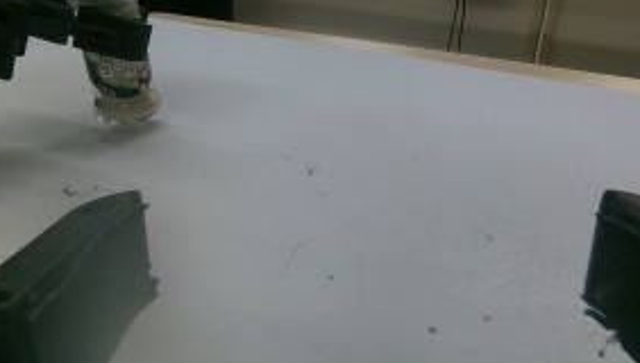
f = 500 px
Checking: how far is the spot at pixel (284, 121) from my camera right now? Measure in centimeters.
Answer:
~34 cm
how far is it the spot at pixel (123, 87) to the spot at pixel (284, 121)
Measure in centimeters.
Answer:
~10 cm
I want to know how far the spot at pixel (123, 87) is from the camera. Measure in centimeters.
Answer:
~30 cm
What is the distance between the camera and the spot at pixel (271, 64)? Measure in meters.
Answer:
~0.44 m
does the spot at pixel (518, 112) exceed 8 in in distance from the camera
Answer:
Yes
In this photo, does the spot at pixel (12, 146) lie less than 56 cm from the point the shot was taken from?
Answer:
Yes
